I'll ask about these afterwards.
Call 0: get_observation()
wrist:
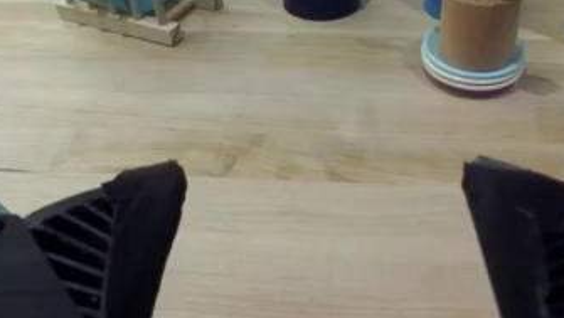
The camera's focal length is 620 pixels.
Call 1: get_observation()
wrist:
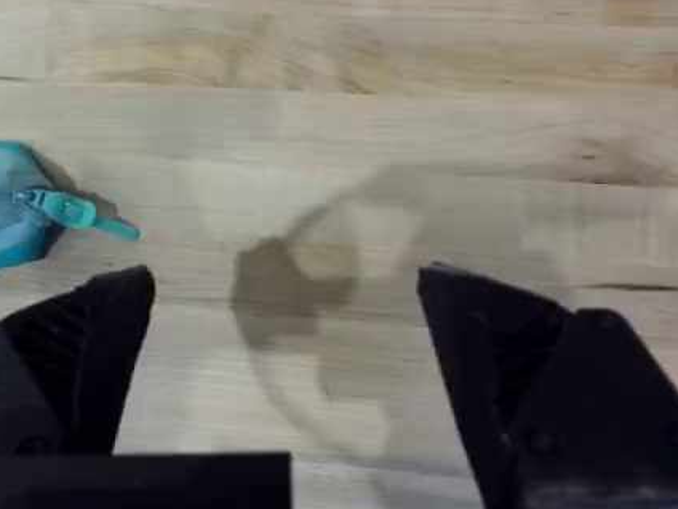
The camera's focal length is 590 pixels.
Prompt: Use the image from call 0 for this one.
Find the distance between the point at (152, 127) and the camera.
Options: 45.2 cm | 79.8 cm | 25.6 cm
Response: 45.2 cm

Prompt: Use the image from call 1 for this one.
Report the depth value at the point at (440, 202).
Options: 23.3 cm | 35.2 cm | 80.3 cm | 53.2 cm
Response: 35.2 cm

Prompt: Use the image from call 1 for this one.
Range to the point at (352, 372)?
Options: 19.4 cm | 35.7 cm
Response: 35.7 cm

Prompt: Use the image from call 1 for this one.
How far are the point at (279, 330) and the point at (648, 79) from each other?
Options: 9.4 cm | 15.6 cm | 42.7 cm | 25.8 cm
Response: 25.8 cm

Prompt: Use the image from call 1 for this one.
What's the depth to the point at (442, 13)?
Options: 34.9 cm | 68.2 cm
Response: 34.9 cm

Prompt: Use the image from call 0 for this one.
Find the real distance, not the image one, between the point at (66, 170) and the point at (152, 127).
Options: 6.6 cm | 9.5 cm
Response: 6.6 cm

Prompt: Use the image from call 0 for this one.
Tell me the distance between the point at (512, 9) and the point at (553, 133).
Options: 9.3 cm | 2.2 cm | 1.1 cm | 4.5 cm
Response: 9.3 cm

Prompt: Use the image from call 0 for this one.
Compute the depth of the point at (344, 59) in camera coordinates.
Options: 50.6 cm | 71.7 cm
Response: 50.6 cm

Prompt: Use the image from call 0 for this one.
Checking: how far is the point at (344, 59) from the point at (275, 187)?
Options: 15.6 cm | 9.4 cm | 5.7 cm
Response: 15.6 cm

